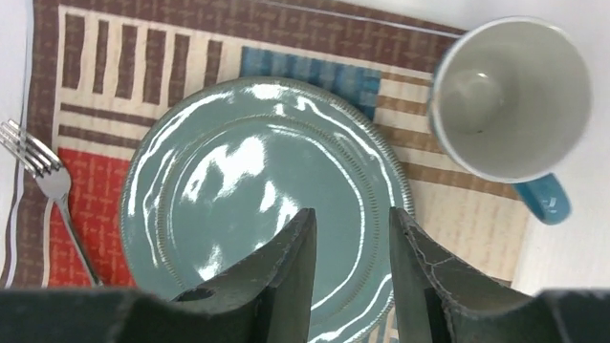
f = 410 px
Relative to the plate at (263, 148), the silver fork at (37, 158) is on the left in the image.
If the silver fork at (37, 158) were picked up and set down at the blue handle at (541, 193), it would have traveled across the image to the right.
